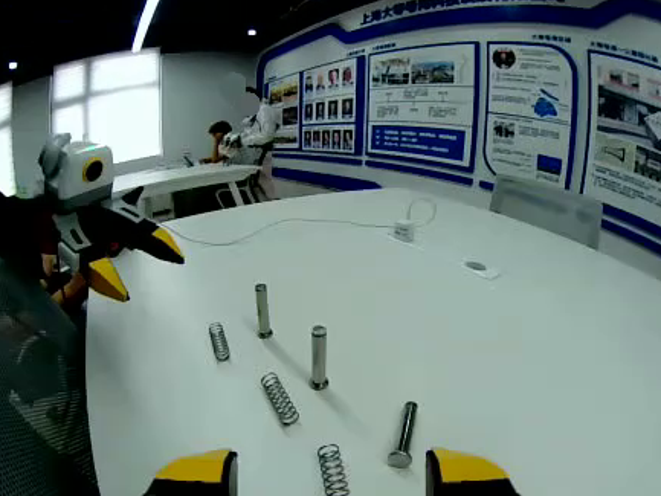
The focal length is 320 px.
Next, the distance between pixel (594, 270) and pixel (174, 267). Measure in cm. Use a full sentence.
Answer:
Pixel (174, 267) lies at a distance from pixel (594, 270) of about 89.3 cm.
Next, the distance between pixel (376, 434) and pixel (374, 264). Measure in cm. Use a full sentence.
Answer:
Pixel (374, 264) lies at a distance from pixel (376, 434) of about 33.7 cm.
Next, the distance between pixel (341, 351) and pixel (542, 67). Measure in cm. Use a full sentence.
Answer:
Pixel (542, 67) lies at a distance from pixel (341, 351) of about 227.4 cm.
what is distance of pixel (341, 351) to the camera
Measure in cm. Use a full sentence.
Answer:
The camera is separated from pixel (341, 351) by 30.9 cm.
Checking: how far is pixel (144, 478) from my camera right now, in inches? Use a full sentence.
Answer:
Looking through the camera, pixel (144, 478) is about 6.1 in away.
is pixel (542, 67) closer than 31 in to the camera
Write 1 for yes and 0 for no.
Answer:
0
